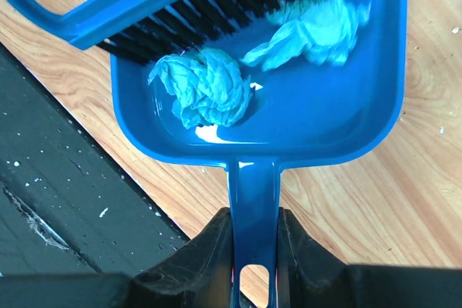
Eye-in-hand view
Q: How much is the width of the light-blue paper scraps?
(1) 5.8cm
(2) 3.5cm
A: 2
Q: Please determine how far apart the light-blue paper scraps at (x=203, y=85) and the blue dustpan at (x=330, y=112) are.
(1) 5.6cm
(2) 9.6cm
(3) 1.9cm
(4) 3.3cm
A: 1
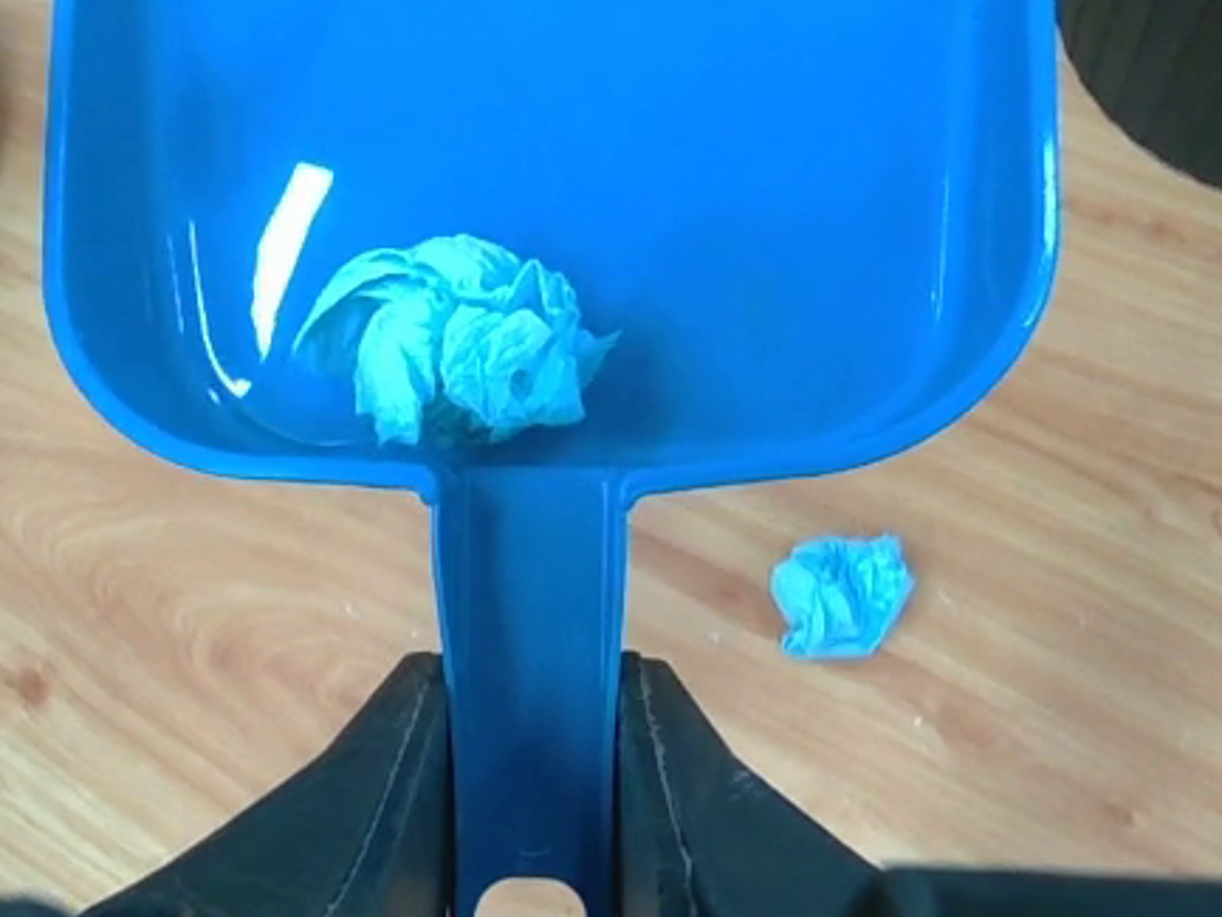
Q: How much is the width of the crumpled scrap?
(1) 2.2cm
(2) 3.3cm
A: 2
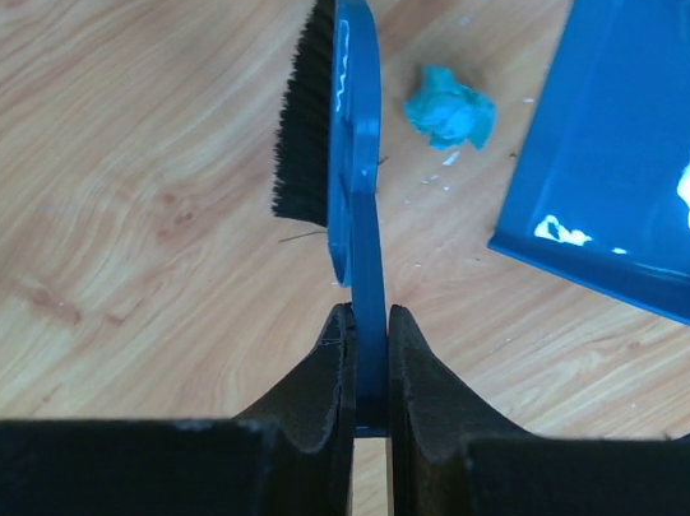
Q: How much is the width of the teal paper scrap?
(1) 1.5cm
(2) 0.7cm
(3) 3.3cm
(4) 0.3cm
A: 3
